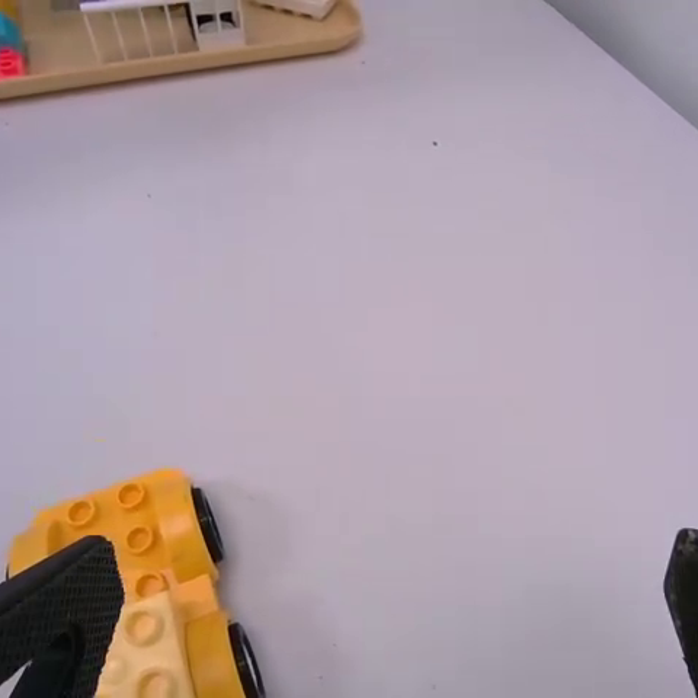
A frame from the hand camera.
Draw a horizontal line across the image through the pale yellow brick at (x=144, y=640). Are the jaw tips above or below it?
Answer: Above
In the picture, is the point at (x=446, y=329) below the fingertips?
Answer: No
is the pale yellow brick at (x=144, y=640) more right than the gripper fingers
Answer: No
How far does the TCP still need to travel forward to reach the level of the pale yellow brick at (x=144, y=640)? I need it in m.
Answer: 0.033m
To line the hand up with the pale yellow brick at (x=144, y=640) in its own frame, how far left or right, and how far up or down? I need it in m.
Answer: 0.066m left, then 0.063m down
